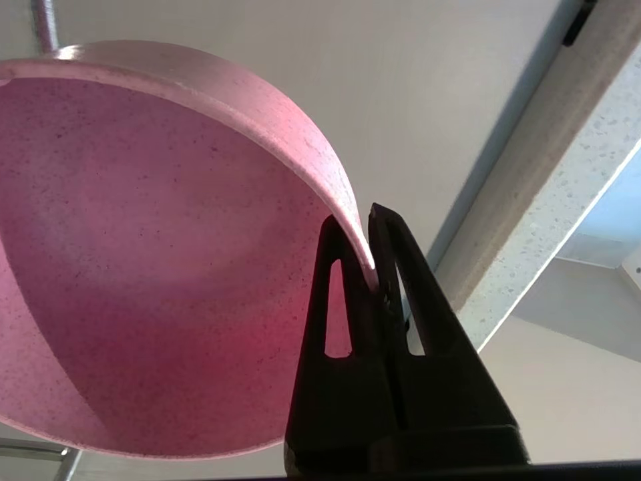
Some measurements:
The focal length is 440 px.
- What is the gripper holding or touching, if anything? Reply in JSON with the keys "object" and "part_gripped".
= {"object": "pink speckled bowl", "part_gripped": "rim"}
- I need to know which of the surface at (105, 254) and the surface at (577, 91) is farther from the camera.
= surface at (577, 91)
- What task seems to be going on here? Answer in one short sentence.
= The gripper seems to be picking up or moving a pink bowl.
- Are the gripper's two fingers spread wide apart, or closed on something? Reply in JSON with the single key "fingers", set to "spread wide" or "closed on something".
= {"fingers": "closed on something"}
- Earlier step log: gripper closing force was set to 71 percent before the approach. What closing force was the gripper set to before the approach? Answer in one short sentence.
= The gripper's closing force was set to 71 percent.
